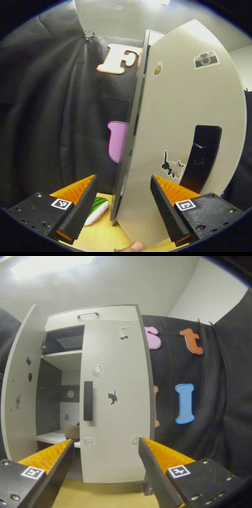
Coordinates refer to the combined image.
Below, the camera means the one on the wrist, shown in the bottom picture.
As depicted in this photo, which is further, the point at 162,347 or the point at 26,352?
the point at 162,347

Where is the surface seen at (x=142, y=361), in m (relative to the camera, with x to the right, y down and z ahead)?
(0.068, -0.092, 0.492)

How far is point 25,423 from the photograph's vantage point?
1.196 ft

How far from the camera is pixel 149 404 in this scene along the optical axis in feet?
1.505

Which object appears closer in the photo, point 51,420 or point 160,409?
point 51,420

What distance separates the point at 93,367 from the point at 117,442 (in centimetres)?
32.8

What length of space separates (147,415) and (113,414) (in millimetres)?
122

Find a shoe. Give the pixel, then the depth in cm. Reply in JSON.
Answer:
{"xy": [72, 431], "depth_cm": 46.7}

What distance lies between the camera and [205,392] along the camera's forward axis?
84.7cm

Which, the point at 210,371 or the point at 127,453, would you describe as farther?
the point at 210,371

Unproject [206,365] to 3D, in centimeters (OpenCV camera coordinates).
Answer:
(67.3, -15.9, 88.6)

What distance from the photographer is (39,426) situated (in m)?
0.469

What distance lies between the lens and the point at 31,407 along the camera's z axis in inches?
16.50

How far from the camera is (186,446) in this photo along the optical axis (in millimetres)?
774

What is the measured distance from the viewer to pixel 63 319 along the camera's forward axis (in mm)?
565

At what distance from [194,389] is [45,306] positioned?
7.684 ft

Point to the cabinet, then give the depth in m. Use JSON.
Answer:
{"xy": [67, 322], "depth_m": 0.562}

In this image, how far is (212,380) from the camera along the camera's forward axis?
852mm

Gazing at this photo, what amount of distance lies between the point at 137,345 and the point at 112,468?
0.566 metres
